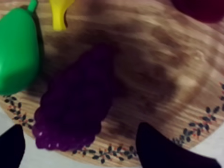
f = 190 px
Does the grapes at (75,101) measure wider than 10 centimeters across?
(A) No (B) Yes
(A) No
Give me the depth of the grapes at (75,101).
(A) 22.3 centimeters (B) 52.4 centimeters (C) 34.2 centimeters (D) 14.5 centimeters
(D) 14.5 centimeters
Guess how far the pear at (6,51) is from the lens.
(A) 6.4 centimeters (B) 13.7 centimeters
(B) 13.7 centimeters
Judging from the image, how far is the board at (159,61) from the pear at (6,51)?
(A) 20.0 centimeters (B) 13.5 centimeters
(B) 13.5 centimeters
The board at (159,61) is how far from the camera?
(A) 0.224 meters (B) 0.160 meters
(B) 0.160 meters
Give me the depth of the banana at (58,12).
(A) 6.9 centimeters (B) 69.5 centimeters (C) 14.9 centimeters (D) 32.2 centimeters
(C) 14.9 centimeters
